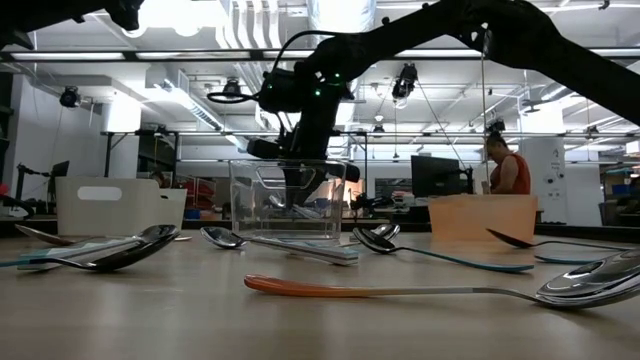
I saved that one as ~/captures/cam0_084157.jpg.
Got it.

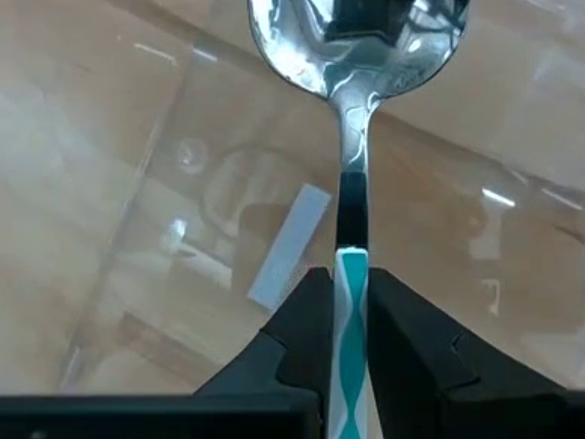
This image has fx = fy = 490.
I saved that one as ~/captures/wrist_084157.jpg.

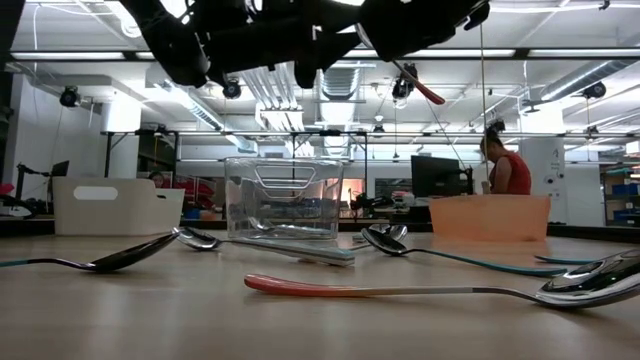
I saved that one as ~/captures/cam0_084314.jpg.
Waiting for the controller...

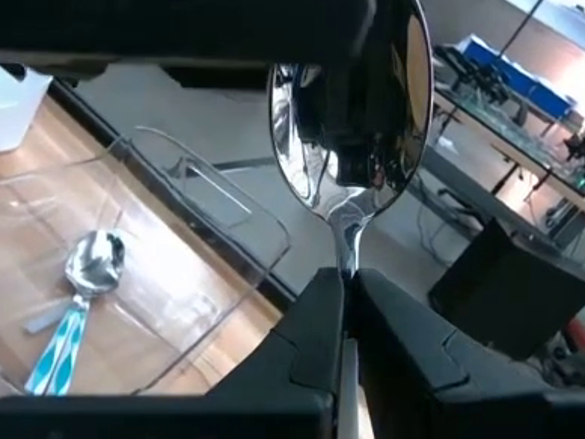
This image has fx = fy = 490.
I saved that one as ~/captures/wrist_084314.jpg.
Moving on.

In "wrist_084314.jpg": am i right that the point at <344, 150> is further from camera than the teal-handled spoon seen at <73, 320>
No.

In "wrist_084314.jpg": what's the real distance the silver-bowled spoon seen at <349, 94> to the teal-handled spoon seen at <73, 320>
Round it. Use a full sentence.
distance from the silver-bowled spoon seen at <349, 94> to the teal-handled spoon seen at <73, 320> is roughly 31 cm

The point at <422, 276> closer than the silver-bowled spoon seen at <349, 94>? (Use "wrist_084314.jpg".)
No.

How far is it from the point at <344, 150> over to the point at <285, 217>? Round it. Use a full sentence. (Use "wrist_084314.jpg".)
In the real scene, the point at <344, 150> and the point at <285, 217> are separated by 239 cm, point to point.

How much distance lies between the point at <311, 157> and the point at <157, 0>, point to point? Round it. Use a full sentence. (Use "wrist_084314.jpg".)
A string stretched from the point at <311, 157> to the point at <157, 0> would measure 5 cm.

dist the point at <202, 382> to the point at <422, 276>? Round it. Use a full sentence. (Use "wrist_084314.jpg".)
The vector from the point at <202, 382> to the point at <422, 276> has a length of 249 cm.

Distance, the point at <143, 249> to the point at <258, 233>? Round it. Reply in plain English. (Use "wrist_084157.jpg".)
Straight-line distance, the point at <143, 249> to the point at <258, 233>: 4 cm.

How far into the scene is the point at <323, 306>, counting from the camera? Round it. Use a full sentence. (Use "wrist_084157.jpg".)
In camera coordinates, the point at <323, 306> has a depth of 8 cm.

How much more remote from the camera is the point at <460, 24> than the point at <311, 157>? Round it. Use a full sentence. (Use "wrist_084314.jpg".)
The range offset of the point at <460, 24> beyond the point at <311, 157> is 511 cm.

